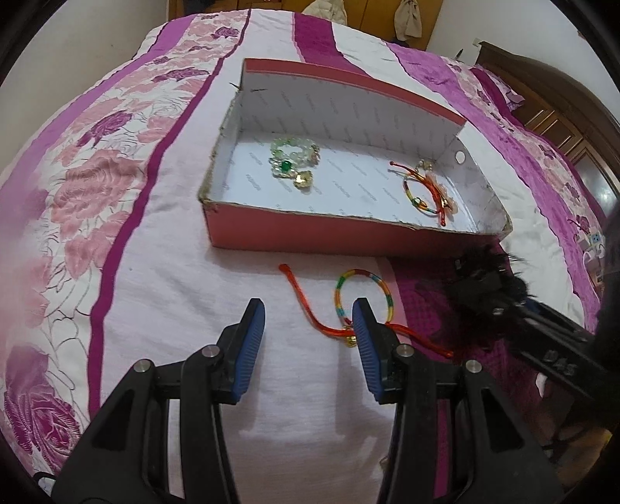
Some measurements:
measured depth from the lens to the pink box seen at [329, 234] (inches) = 5.6
